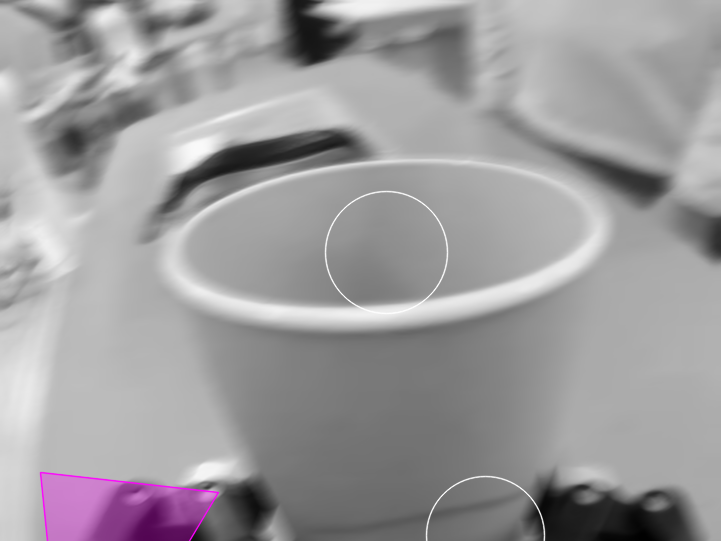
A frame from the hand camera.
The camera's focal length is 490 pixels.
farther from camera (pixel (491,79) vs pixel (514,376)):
Pixel (491,79).
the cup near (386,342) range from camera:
5.7 centimeters.
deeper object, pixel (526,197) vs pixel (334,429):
Pixel (526,197).
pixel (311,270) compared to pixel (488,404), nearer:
Pixel (488,404).
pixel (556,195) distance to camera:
9.3 centimeters.
